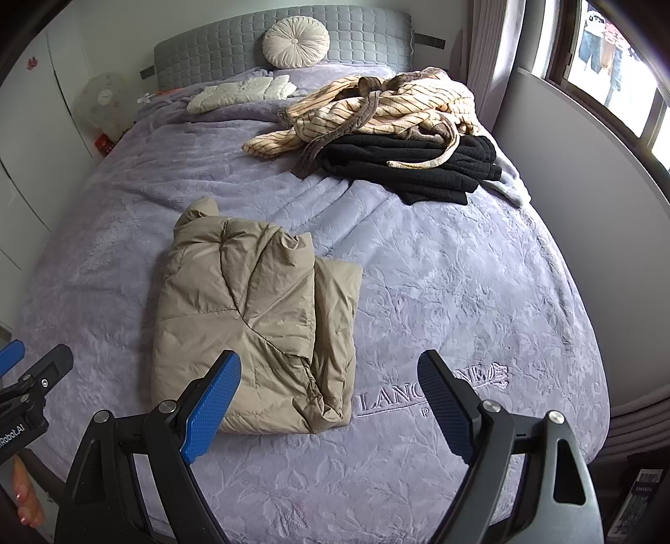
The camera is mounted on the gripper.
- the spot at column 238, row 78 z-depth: 79.6 cm
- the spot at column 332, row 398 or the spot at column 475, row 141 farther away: the spot at column 475, row 141
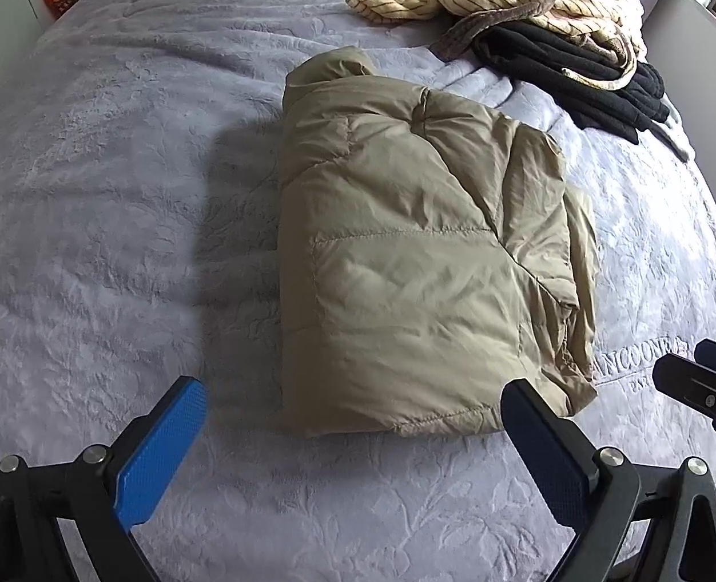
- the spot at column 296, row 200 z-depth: 27.2 cm
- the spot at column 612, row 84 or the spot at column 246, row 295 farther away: the spot at column 612, row 84
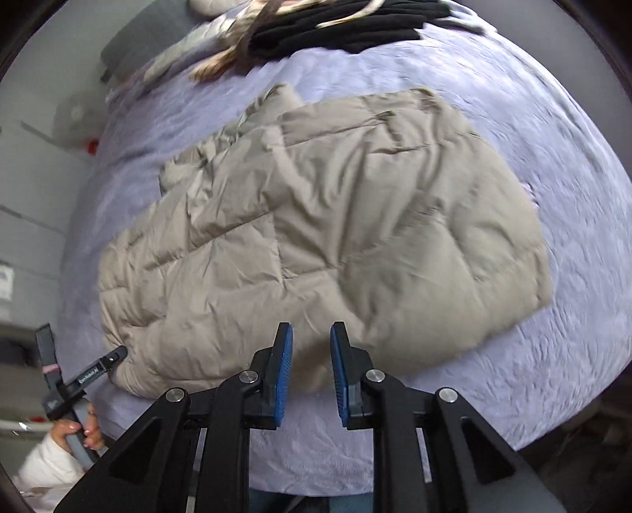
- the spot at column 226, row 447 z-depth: 4.3 cm
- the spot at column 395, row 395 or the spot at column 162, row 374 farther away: the spot at column 162, row 374
